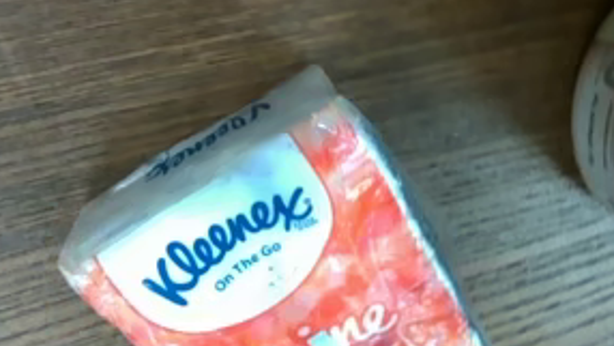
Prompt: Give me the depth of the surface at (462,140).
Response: The camera is 14.9 cm from the surface at (462,140).

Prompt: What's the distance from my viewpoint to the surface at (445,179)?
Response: The camera is 15.1 cm from the surface at (445,179).

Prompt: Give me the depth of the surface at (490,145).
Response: Maybe 15.1 cm.

